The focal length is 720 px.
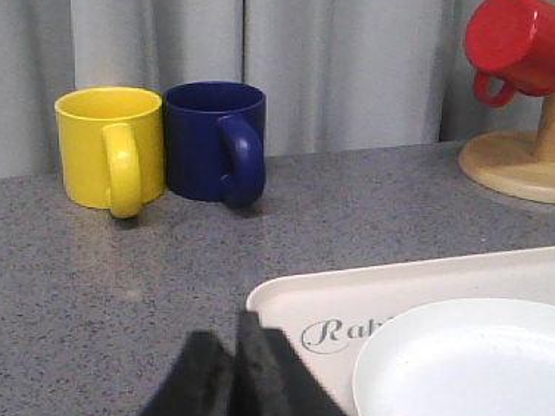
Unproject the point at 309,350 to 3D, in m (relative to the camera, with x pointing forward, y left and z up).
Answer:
(0.431, -0.019, -0.085)

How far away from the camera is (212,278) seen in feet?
1.648

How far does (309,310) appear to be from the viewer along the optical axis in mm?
467

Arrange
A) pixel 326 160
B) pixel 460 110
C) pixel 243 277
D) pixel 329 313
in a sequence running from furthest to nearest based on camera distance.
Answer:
pixel 460 110 → pixel 326 160 → pixel 243 277 → pixel 329 313

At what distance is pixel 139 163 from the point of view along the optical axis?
0.550 m

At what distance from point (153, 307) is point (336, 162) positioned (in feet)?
0.949

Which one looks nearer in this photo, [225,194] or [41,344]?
[41,344]

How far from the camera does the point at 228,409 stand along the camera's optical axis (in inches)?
4.08

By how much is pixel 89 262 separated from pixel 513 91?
36.5 cm

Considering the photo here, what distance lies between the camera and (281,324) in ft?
1.488

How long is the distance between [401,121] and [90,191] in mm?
312

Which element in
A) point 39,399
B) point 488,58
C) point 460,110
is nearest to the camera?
point 39,399

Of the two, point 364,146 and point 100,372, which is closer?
point 100,372

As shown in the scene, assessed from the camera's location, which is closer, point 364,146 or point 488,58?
point 488,58

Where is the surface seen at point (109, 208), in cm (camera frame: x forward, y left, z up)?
(56.4, 13.3, 0.0)

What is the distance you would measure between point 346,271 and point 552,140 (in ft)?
0.909

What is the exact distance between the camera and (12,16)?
0.603 m

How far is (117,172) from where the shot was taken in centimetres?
53.7

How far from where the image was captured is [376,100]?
706 millimetres

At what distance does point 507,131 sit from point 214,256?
14.45 inches

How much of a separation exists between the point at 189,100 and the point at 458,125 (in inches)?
11.29

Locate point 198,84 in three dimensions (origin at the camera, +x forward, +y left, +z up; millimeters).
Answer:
(649, 72, 112)

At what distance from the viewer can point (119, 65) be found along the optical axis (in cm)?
63.5
